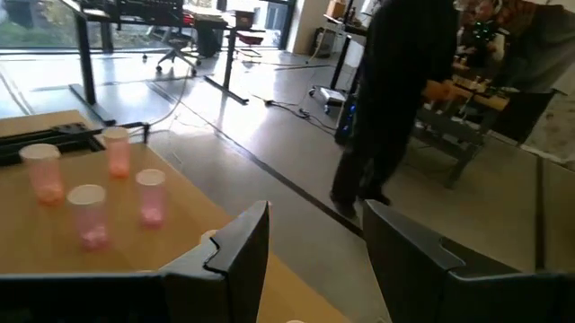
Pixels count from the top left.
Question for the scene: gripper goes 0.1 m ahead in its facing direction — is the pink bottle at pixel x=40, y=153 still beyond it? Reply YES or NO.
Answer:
YES.
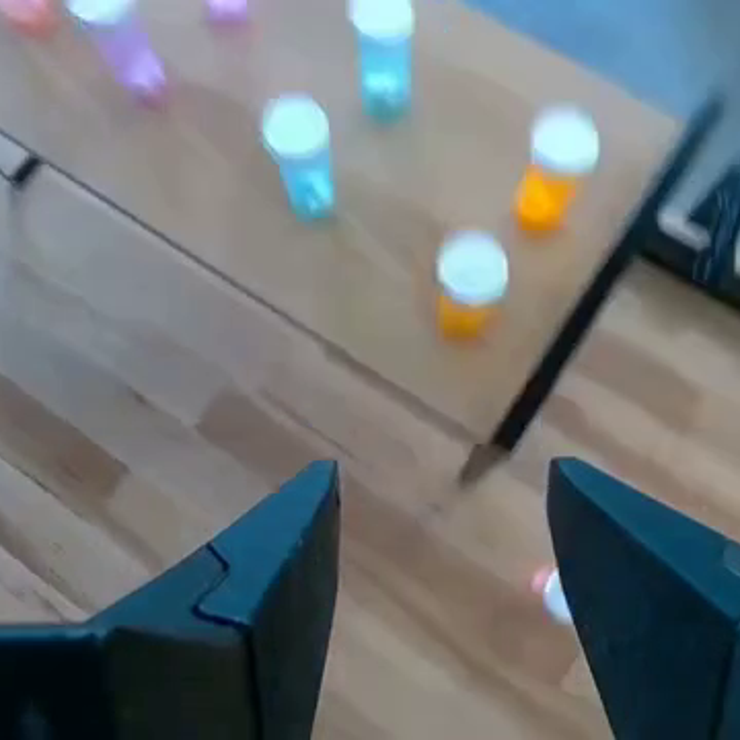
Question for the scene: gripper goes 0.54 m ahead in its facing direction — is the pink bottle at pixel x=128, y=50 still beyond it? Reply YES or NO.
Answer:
NO.
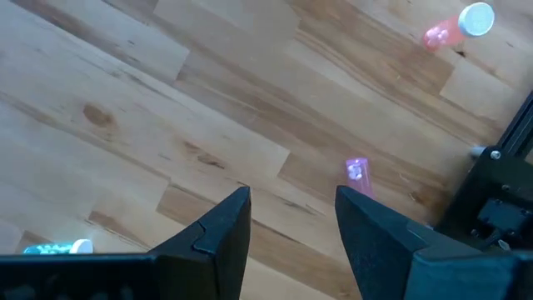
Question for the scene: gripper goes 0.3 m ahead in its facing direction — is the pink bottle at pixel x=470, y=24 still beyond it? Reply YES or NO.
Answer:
NO.
